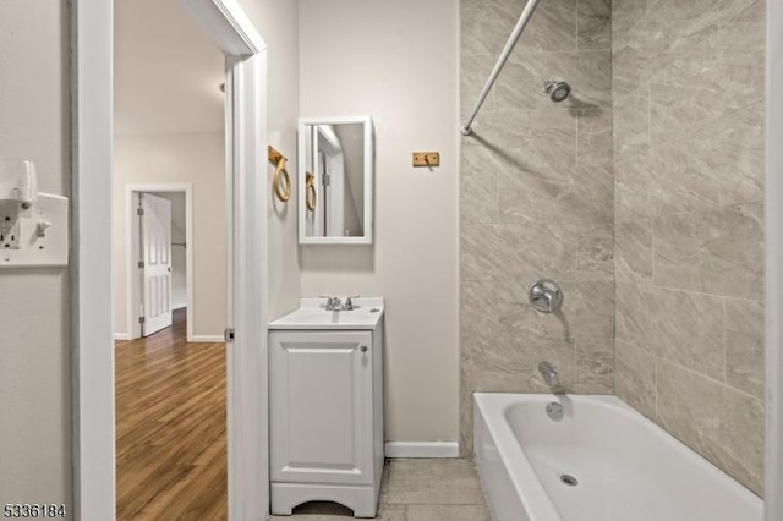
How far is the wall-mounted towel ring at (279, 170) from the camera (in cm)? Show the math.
Edge pixels: (274, 147), (282, 202)
True span ≈ 26.4 cm
Span in the image = √((282 − 274)² + (202 − 147)²) = 56 px
Focal length ≈ 360 px
Depth = focal length × true span ÷ span in the image = 360 × 26.4 ÷ 56 = 169.7 cm
